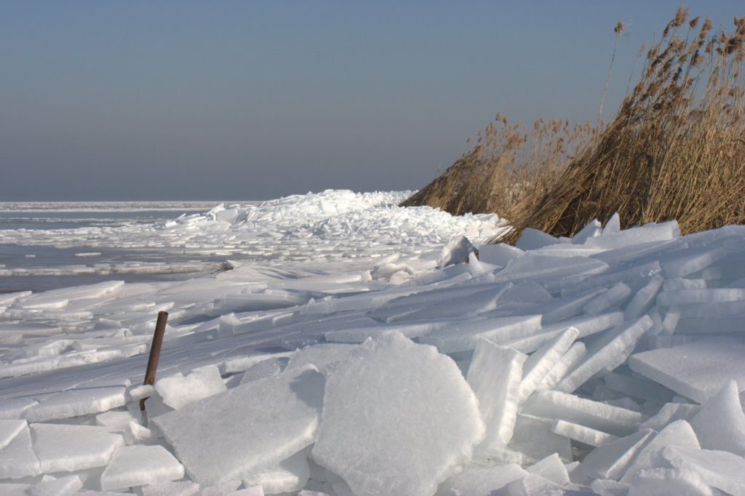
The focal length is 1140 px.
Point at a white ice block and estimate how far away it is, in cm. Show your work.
Location: (245, 425)
Endpoints: (177, 452), (322, 394)
Size in the image = √((322 − 177)² + (452 − 394)²) = 156 px
Actual size ≈ 67.7 cm
Distance = focal length × actual size ÷ size in the image = 1140 × 67.7 ÷ 156 = 494.7 cm
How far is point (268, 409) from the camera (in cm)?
498.4
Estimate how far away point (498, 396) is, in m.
4.864
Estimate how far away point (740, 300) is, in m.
5.353
